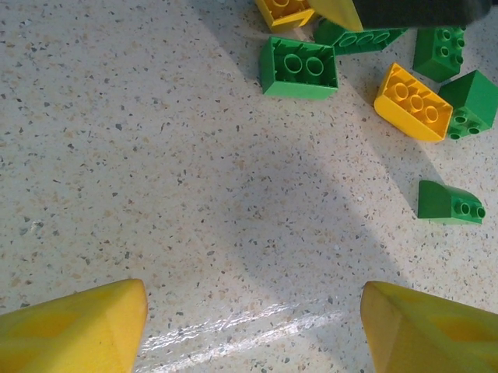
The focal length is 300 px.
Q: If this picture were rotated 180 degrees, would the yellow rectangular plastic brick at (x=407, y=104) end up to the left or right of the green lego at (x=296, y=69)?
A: left
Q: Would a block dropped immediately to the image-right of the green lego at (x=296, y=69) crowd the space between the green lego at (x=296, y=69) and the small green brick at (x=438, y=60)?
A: yes
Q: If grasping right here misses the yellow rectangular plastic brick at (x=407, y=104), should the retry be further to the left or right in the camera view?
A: right
